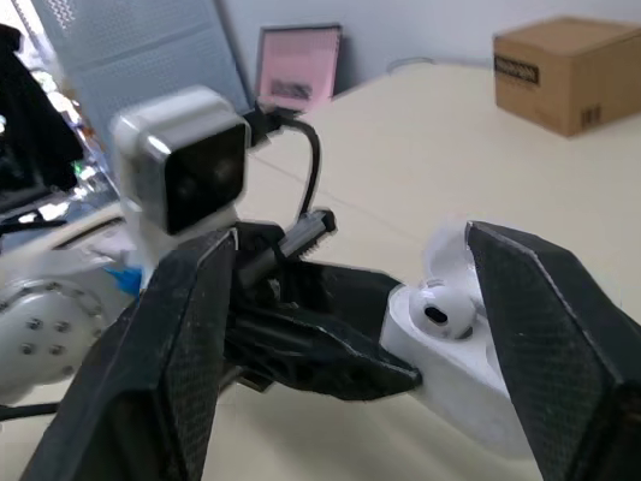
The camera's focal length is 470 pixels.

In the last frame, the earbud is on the right.
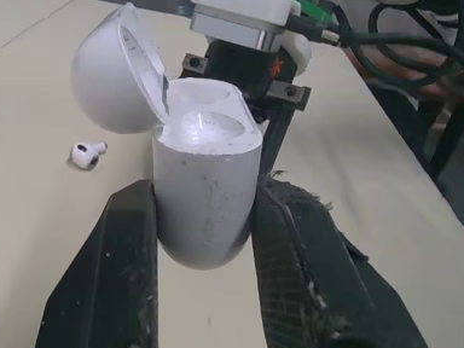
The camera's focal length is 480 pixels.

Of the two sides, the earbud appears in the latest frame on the left.
